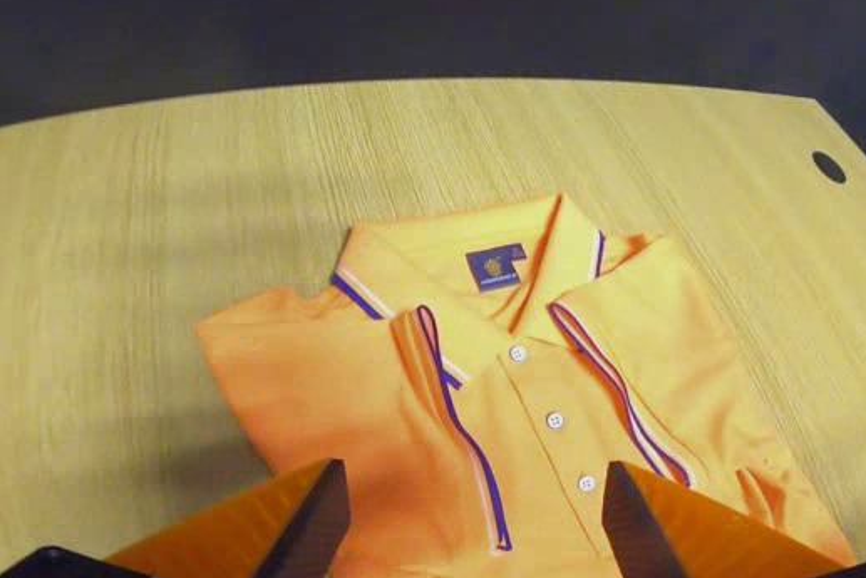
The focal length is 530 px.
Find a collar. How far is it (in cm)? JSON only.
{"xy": [394, 248], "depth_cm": 30.9}
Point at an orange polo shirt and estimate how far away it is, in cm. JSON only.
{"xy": [506, 357], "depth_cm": 28.9}
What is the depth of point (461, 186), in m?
0.359
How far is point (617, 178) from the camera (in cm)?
39.1
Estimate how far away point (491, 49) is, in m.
0.429
